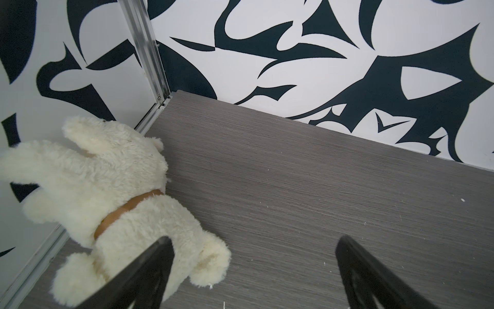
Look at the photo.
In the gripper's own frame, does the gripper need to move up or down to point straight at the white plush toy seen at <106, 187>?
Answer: Move the gripper down.
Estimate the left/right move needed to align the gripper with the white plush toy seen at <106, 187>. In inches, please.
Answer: Maybe 6.6 in left.
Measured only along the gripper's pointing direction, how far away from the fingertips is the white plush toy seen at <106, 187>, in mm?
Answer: Close to 97 mm.
